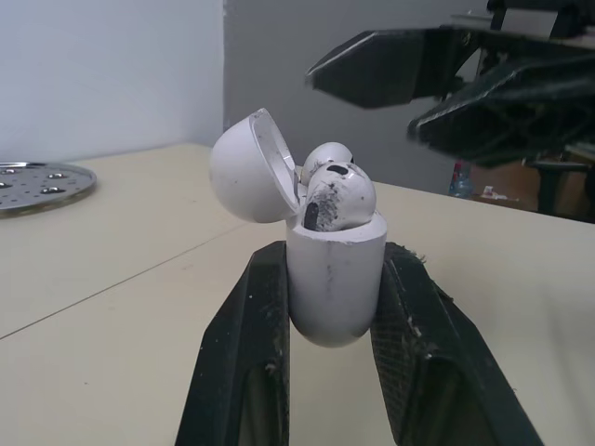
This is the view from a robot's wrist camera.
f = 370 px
<question>how wide is the lid @ (253, 166), more than 0.3 inches?</question>
<answer>Yes</answer>
<question>In this picture, how far from the camera is the lid @ (253, 166)? No need to be exact. Spell it out.</question>
<answer>Three inches</answer>
